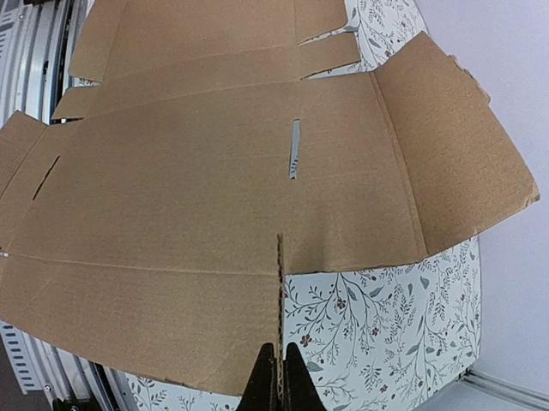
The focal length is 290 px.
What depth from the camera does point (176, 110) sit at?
0.787 ft

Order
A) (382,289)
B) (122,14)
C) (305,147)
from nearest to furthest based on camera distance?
(305,147) → (122,14) → (382,289)

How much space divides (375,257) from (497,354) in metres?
0.680

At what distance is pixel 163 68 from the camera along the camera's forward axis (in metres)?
0.286

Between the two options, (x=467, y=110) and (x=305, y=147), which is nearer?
(x=467, y=110)

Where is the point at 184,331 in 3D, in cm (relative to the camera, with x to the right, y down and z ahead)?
(-4.3, 6.1, 12.6)

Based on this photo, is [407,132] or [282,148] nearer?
[407,132]

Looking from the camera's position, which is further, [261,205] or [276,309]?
[261,205]

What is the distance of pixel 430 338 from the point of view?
1.554 ft

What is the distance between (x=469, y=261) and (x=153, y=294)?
0.620 m

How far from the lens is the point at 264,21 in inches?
10.98

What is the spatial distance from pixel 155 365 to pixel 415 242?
0.136 metres

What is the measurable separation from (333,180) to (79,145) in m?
0.246

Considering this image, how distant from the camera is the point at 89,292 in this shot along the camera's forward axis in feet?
0.478

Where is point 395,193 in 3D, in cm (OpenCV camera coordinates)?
(6.2, -0.5, 14.4)

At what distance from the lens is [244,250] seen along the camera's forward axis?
14.5cm

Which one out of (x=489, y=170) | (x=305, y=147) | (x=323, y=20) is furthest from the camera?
(x=323, y=20)

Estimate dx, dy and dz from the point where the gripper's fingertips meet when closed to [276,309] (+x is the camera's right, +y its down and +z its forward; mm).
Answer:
(-1, -6, 31)

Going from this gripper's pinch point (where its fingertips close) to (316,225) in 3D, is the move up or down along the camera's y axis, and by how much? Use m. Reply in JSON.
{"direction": "up", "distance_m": 0.042}

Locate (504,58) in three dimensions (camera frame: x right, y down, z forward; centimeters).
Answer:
(44.8, -28.5, 40.1)

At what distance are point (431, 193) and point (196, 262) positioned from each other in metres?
0.123

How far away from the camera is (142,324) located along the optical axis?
0.130 m

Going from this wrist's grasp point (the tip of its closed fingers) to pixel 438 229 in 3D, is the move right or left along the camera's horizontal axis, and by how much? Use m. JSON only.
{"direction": "right", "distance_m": 0.072}

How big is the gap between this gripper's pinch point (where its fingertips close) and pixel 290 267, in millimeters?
47

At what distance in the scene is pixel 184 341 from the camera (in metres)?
0.123

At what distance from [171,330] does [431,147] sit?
0.161 metres

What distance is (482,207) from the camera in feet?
0.329
